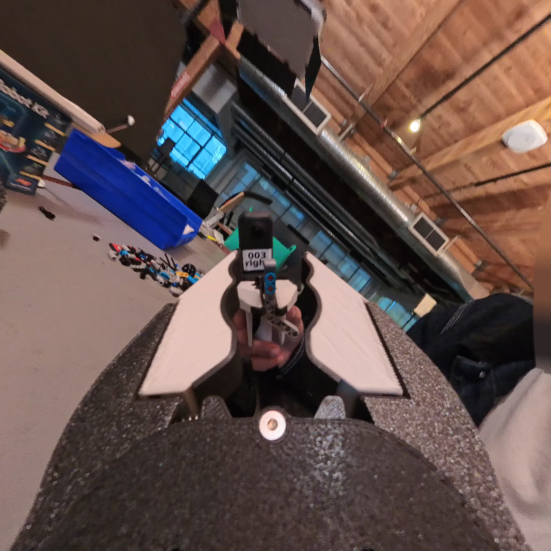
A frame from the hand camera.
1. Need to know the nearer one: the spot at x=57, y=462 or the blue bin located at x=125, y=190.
The spot at x=57, y=462
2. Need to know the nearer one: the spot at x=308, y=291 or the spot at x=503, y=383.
The spot at x=308, y=291
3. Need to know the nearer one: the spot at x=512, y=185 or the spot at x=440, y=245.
The spot at x=512, y=185
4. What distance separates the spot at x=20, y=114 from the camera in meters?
0.279 m
